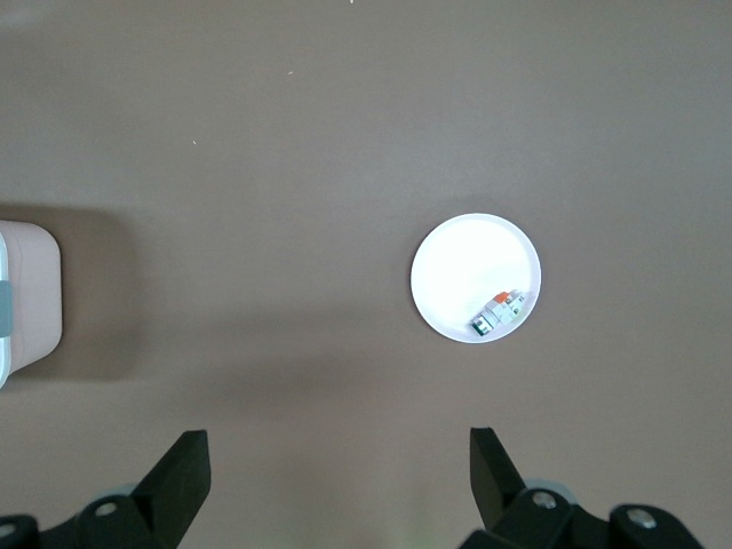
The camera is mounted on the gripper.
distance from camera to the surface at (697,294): 64.1 cm
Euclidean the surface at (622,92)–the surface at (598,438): 50.7 cm
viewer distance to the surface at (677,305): 64.3 cm
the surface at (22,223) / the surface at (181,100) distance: 27.4 cm
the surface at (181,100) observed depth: 62.0 cm
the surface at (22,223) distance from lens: 59.8 cm
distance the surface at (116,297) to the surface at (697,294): 85.3 cm
